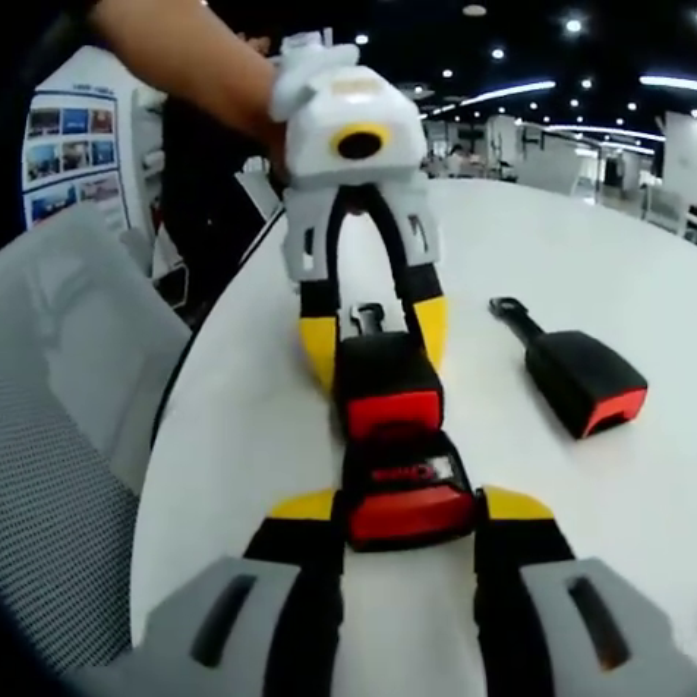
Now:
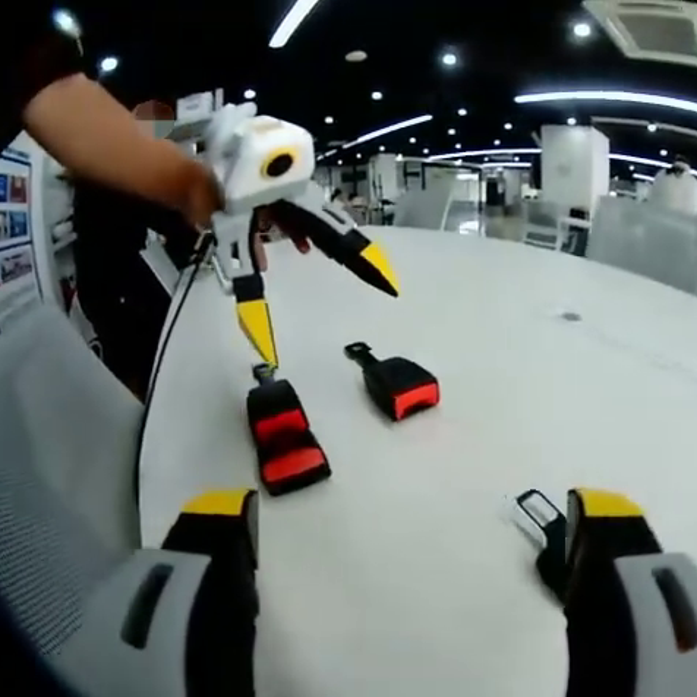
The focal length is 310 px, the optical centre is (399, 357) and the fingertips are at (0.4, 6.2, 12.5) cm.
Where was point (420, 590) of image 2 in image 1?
out of view
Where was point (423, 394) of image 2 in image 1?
[626, 404]
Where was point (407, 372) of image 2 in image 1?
[604, 365]
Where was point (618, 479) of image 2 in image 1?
out of view
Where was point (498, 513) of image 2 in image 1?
out of view
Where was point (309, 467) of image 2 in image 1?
[429, 529]
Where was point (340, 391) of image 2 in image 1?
[486, 366]
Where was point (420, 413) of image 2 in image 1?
[612, 429]
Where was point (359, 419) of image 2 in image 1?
[517, 417]
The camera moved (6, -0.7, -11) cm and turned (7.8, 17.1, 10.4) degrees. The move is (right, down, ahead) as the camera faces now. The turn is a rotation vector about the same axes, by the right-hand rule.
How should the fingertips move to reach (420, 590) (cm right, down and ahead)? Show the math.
Same point in image 1: out of view, so can't triangulate
Depth ≈ 14.0 cm
Right of the camera ≈ 1.2 cm
Down from the camera ≈ 13.3 cm
Offset = (right, down, depth) − fingertips = (1.2, 13.3, 14.0) − (0.4, 6.2, 12.5) = (0.8, 7.1, 1.5) cm
Between the fingers? no
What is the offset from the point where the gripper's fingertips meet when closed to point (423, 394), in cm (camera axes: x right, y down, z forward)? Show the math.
Same point in image 1: (626, 404)
Lens distortion: too large to triangulate
Depth ≈ 27.1 cm
Right of the camera = (x − centre x) × depth / focal length = (423 − 399) × 27.1 / 310 = 2.1 cm
Down from the camera = (y − centre y) × depth / focal length = (394 − 357) × 27.1 / 310 = 3.2 cm
Offset = (right, down, depth) − fingertips = (2.1, 3.2, 27.1) − (0.4, 6.2, 12.5) = (1.7, -3.0, 14.6) cm
Between the fingers? no
